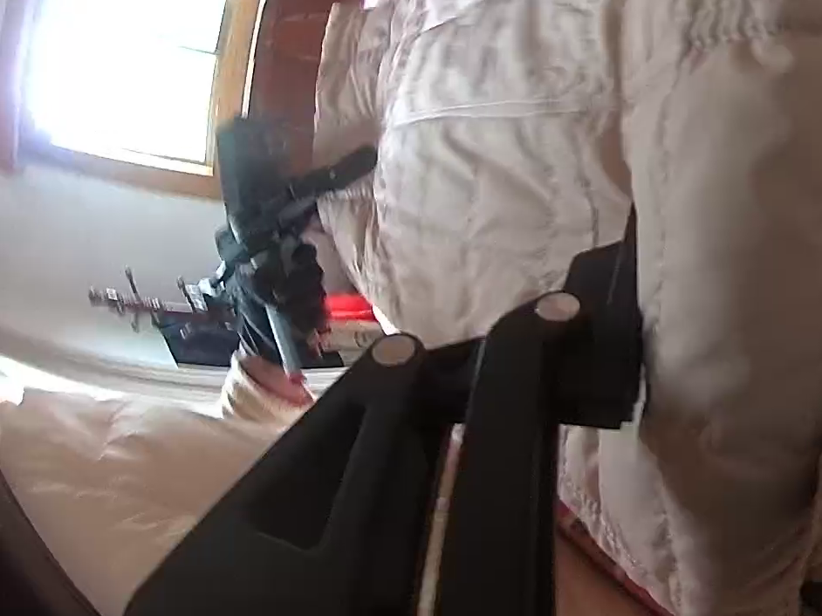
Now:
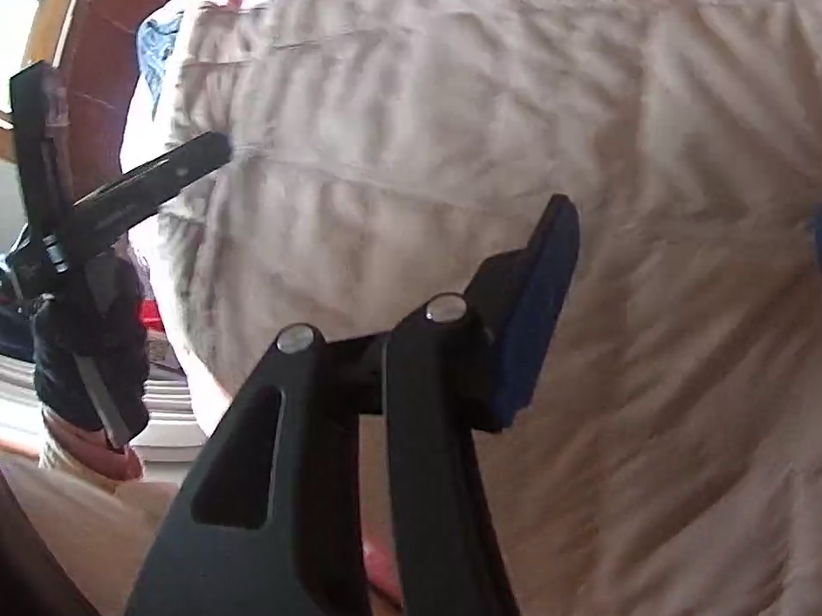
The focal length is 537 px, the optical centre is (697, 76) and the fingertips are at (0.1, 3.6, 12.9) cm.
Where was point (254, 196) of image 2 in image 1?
[400, 157]
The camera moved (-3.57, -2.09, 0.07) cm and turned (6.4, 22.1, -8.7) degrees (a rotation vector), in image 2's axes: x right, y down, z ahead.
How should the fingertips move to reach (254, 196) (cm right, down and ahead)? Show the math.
Match in image 1: (400, 157)
Lens distortion: too large to triangulate
Estimated depth ≈ 19.8 cm
Right of the camera ≈ -22.6 cm
Down from the camera ≈ 6.1 cm
Offset = (right, down, depth) − fingertips = (-22.6, 6.1, 19.8) − (0.1, 3.6, 12.9) = (-22.7, 2.5, 6.9) cm
Would closing now pinch that exact spot? no
